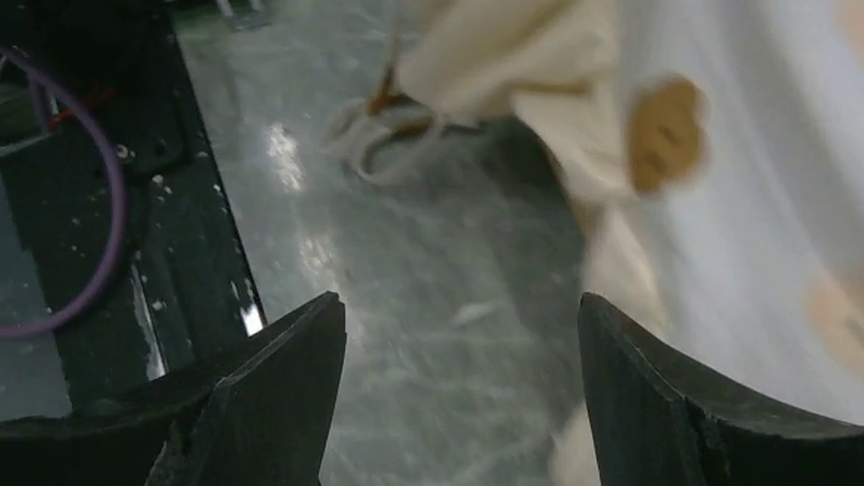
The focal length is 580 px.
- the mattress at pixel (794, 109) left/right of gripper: Right
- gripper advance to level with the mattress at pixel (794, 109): 42 millimetres
